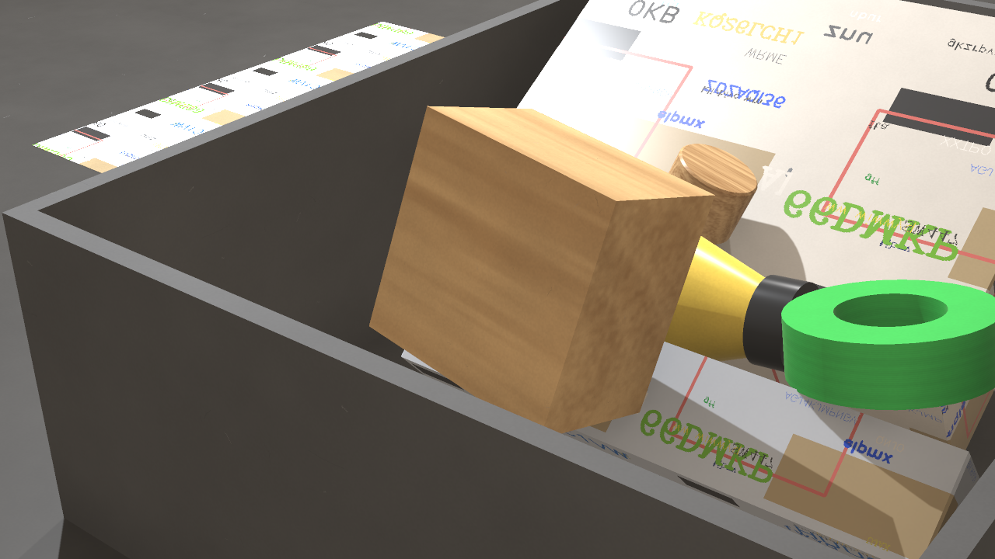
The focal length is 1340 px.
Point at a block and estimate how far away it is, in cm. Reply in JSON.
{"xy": [537, 264], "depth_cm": 36.4}
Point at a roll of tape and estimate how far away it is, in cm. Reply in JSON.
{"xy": [891, 354], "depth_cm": 36.1}
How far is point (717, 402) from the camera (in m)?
0.395
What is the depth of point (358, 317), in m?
0.565
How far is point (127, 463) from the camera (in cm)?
43.2
